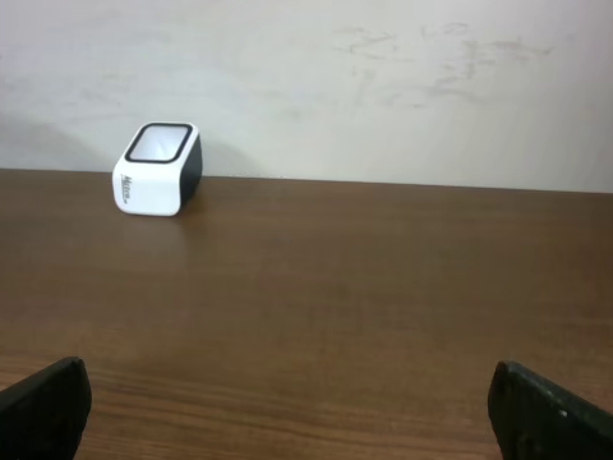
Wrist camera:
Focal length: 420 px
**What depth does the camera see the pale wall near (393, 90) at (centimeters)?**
around 56.3 cm

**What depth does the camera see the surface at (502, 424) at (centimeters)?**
around 9.2 cm

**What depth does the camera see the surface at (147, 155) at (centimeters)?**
around 52.3 cm

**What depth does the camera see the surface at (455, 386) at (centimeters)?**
around 30.1 cm

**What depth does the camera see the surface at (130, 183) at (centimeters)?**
around 50.6 cm

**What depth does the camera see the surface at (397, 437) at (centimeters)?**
around 26.6 cm

